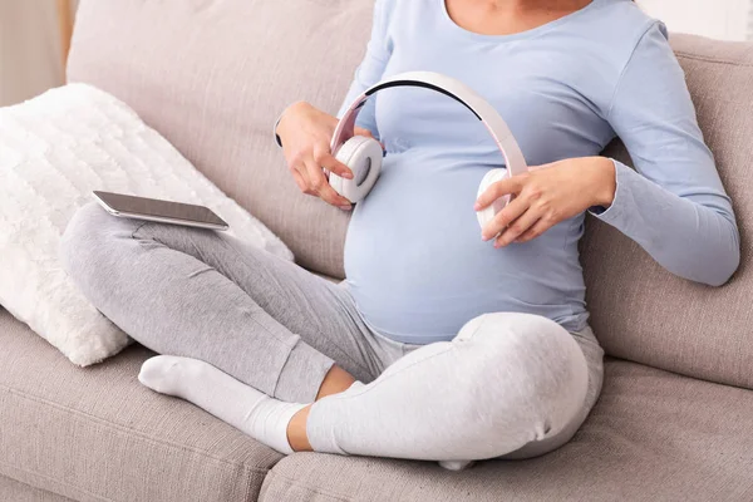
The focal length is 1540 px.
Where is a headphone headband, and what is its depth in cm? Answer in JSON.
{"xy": [452, 92], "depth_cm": 150.2}
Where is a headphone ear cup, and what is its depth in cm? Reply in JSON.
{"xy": [360, 167], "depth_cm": 165.8}
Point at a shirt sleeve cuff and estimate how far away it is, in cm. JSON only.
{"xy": [619, 196], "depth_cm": 152.1}
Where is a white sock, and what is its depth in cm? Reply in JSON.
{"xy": [222, 398], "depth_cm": 155.4}
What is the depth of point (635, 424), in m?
1.560
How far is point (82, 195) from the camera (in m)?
1.771
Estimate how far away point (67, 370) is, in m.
1.617
